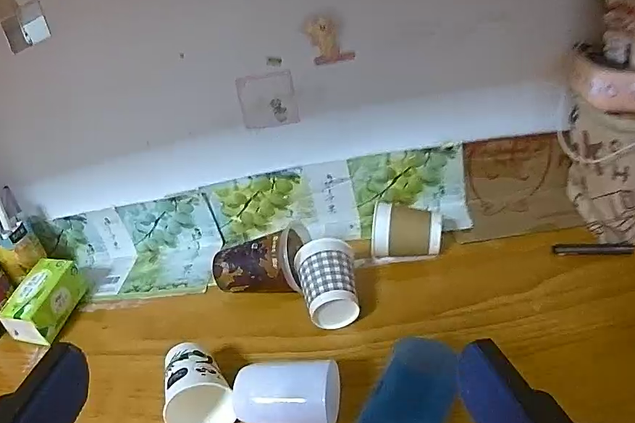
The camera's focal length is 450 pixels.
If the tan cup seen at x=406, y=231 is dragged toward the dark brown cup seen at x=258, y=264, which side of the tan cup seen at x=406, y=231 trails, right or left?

right

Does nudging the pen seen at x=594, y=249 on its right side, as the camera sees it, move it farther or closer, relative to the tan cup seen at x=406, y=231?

closer

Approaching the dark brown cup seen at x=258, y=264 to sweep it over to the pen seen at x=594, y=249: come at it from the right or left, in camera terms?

left

